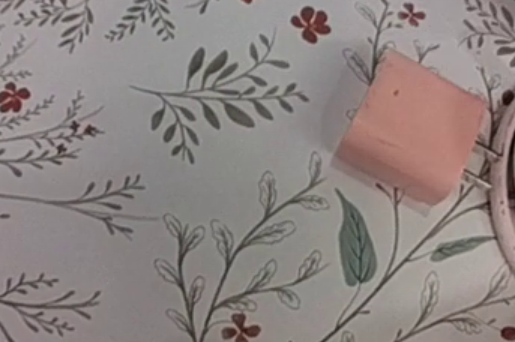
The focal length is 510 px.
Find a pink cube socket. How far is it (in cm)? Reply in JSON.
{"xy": [412, 134], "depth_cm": 16.8}
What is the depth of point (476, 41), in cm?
21.6
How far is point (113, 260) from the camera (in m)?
0.171
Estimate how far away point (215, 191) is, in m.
0.183
